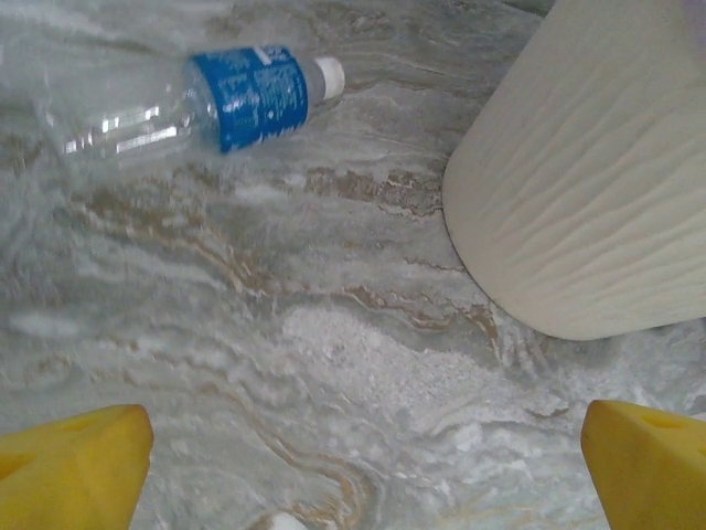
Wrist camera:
Input: What's the camera's distance to the table at (331, 364)?
Output: 28.8 cm
Input: What is the Euclidean distance between the table at (331, 364) and the spot at (314, 52)?
Output: 28.5 cm
Input: The spot at (158, 284) to the spot at (429, 459), how far?
Output: 20.9 cm
Input: What distance is the spot at (264, 452) from the camera at?
Output: 25.5 cm
Input: does the spot at (158, 284) sit further than 20 cm away from the lens
True or false?
Output: true
Input: Give an estimate of the distance between the spot at (264, 452) and the spot at (105, 133).
Output: 21.1 cm
Input: Please report the distance between the lens and the spot at (314, 52).
Output: 39.6 cm
Input: What's nearer the camera in this picture, the spot at (198, 441) or the spot at (429, 459)?
Output: the spot at (198, 441)
